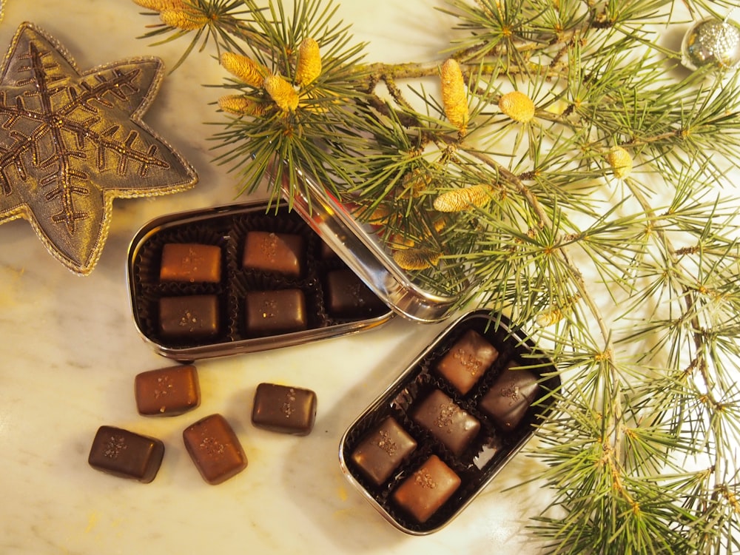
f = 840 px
What's the grasp width for the loose chocolate on table at (x=126, y=453), in metres? Just the number. -> 0.020
What's the grasp width for the rectangular tin at (x=233, y=280), in metres? Just the number. -> 0.067
how long the loose chocolate on table at (x=126, y=453) in real life
[metres] Just the number. -> 0.030
Work out how long the rectangular tin at (x=233, y=280) is. [metres] Just the number. -> 0.119
What depth does the camera see the rectangular tin at (x=233, y=280) at, in metres? Just the number. -> 0.374
Estimate depth: the open tin lid. [metres] Just the number. -> 0.345
